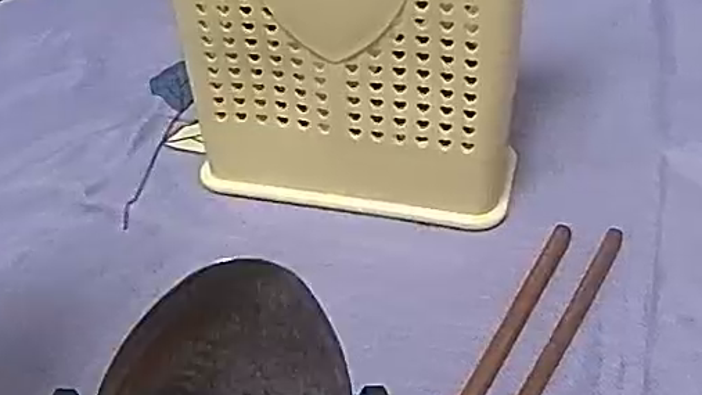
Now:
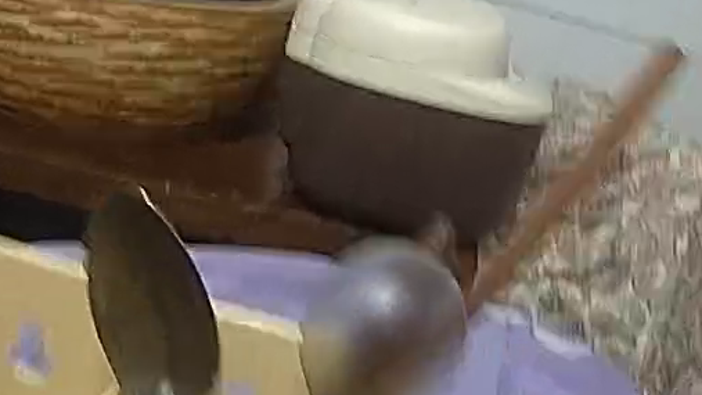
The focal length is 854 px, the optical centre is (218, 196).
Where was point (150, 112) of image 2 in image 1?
out of view
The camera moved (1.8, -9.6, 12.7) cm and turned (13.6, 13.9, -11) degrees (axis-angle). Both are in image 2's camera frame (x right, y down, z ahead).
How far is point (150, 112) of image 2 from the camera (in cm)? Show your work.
Same point in image 1: out of view, so can't triangulate
Depth ≈ 79.0 cm
